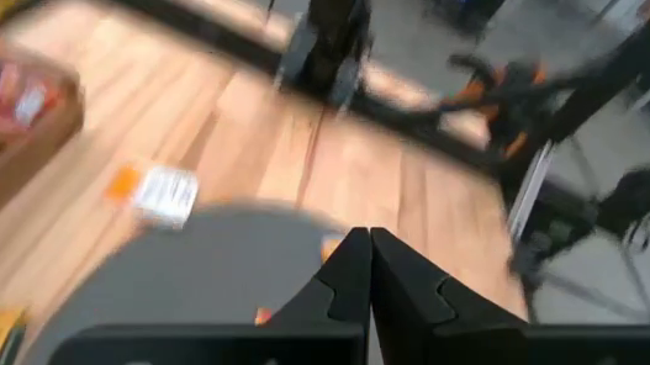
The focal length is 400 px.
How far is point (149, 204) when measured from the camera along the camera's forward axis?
0.393 meters

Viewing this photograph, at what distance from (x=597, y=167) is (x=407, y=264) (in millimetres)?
3648

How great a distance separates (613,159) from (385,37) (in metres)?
2.201

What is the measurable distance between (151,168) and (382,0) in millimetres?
3436

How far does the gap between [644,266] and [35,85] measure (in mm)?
2794

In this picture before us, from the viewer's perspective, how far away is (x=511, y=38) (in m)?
4.307

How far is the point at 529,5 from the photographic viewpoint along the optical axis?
470.0cm

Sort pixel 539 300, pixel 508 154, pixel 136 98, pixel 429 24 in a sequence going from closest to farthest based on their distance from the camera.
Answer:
1. pixel 136 98
2. pixel 539 300
3. pixel 508 154
4. pixel 429 24

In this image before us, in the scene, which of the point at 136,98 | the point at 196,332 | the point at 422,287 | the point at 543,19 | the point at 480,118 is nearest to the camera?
the point at 196,332

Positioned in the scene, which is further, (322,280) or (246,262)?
(246,262)

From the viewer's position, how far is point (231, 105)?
0.539m

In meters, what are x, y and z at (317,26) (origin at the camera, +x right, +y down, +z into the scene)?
(-0.010, -0.212, 0.539)

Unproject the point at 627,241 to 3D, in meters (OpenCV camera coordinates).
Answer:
(0.568, 0.110, 0.731)

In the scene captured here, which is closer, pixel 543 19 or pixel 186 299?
pixel 186 299

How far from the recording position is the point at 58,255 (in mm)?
335

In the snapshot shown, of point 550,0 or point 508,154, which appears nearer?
point 508,154

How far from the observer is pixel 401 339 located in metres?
0.073

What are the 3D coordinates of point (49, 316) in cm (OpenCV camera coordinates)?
(-20.9, 10.2, 30.6)

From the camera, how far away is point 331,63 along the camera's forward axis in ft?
1.912

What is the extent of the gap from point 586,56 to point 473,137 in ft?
15.824

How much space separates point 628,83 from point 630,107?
5029 mm

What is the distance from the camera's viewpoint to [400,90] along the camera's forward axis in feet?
2.447

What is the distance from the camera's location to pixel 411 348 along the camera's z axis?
67mm
